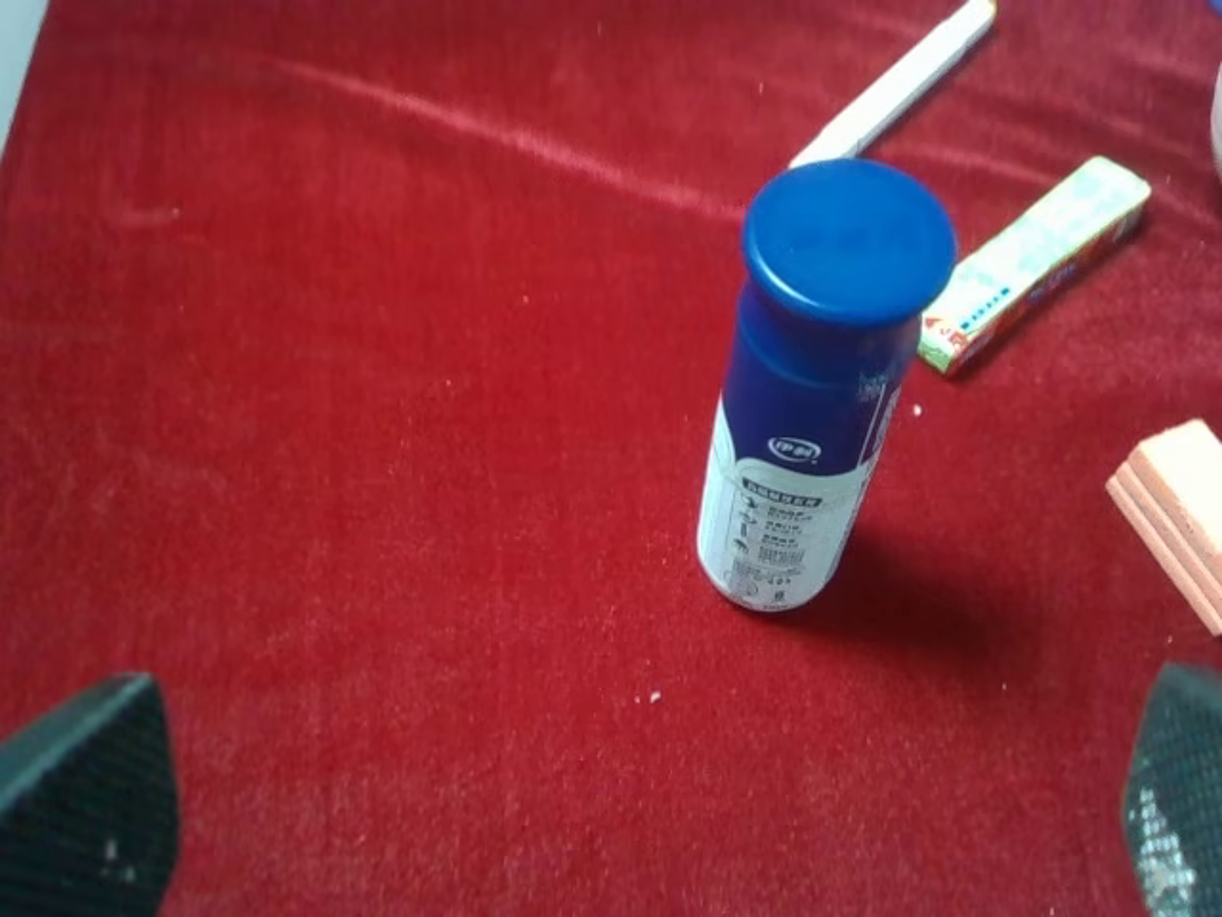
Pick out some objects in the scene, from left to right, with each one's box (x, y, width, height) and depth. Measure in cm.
- white stick: [790, 0, 207, 168]; 52.6 cm
- colorful rectangular box: [918, 157, 233, 217]; 48.5 cm
- light wooden block: [1106, 420, 116, 216]; 40.4 cm

